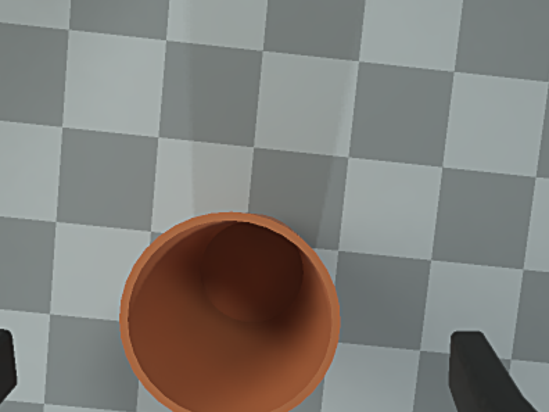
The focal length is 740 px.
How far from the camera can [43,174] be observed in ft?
1.18

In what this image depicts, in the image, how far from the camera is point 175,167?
1.162ft

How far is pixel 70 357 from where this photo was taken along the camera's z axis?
0.37 m

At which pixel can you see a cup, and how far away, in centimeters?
(229,319), 35.3 centimeters

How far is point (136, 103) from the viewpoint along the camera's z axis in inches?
13.86

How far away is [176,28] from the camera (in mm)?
347

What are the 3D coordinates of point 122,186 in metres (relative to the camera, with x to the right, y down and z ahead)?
(-0.071, -0.009, 0.357)

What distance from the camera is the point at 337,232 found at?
13.90 inches

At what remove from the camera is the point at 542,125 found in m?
0.34

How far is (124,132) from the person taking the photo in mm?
354
